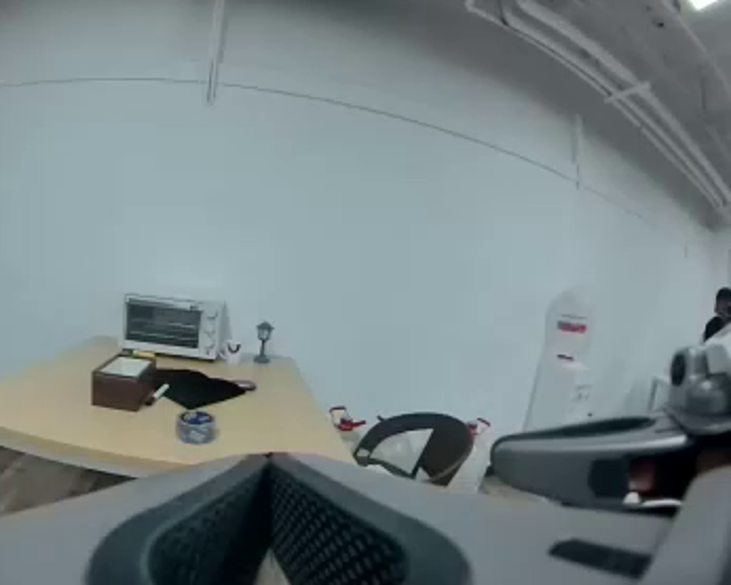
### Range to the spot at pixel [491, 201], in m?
The spot at pixel [491, 201] sits about 2.011m away.

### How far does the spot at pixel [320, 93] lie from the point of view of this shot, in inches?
62.2in from the camera.

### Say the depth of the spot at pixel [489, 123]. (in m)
It's about 2.017m away.

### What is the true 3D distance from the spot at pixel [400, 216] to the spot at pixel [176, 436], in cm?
The distance is about 151.2cm.

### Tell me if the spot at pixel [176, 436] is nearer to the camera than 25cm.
Nope

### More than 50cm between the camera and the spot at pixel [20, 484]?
Yep

